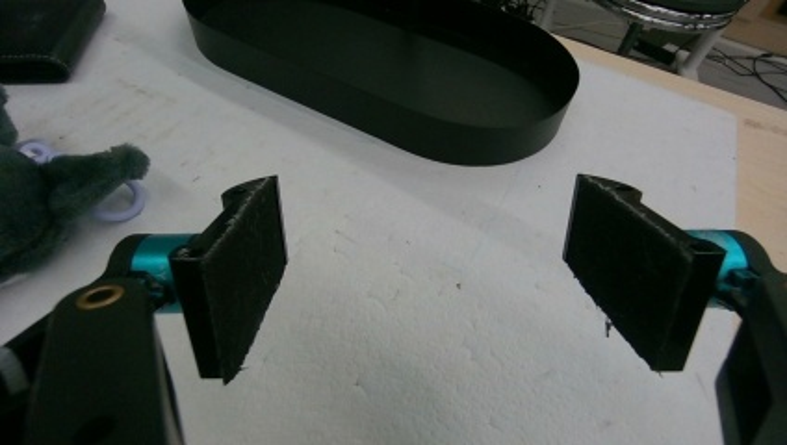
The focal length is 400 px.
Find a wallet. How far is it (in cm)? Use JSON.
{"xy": [47, 26], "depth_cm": 27.1}
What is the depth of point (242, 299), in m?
0.086
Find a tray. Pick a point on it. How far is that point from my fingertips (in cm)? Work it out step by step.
Where the fingertips would meet: at (424, 253), depth ≈ 11.2 cm
Tray: at (435, 73), depth ≈ 29.8 cm
Ahead = object depth - fingertip depth = 29.8 - 11.2 = 18.6 cm
Right of the fingertips ≈ 2.3 cm
Down from the fingertips ≈ -12.0 cm
Straight-line distance = √(ahead² + right² + down²) = √(18.6² + 2.3² + (-12.0)²) = 22.3 cm
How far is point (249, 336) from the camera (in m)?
0.089
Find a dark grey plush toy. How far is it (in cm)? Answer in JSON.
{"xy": [51, 190], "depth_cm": 16.3}
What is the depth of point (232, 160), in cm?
22.5
